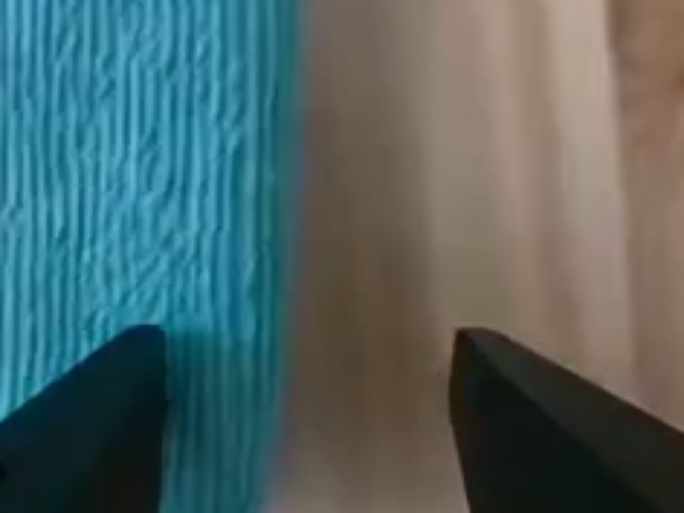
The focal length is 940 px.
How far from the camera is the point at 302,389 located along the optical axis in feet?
0.423

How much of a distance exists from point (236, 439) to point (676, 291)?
65 millimetres

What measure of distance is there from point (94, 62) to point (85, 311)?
29mm

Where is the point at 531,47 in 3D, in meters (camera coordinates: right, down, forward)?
(0.025, -0.028, 0.129)

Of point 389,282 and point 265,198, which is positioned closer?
point 265,198

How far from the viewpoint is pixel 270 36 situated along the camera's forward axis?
10.7 cm

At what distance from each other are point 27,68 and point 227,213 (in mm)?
29

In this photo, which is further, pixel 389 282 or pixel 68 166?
pixel 389 282

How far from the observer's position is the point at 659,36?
13.1cm

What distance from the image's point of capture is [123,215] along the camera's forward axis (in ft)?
0.350

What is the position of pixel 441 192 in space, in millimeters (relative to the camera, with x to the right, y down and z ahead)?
(13, -9, 129)

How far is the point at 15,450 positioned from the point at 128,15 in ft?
0.180

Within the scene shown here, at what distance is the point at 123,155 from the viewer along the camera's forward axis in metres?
0.106

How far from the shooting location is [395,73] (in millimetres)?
127

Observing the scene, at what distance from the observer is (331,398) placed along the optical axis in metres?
0.130

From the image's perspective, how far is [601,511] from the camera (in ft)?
0.246

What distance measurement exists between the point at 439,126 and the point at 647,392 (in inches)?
1.83

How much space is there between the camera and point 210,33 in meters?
0.106

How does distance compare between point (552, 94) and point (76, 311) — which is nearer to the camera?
point (76, 311)

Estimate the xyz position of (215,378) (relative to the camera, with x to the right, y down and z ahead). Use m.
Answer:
(-0.015, 0.014, 0.109)
